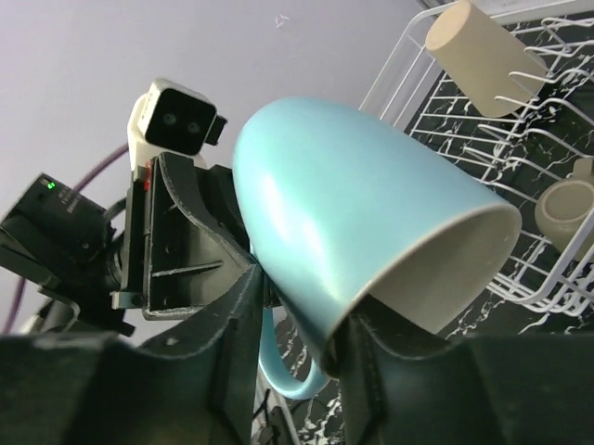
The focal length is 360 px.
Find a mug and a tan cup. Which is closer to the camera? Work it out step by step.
Mug: at (355, 212), depth ~ 10.8 cm
Tan cup: at (473, 48), depth ~ 39.3 cm
Depths: 10.8 < 39.3
Closer to the camera: mug
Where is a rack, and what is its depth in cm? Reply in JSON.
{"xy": [518, 153], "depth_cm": 44.5}
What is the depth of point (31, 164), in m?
0.56
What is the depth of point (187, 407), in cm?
5.2
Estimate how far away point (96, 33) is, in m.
0.52
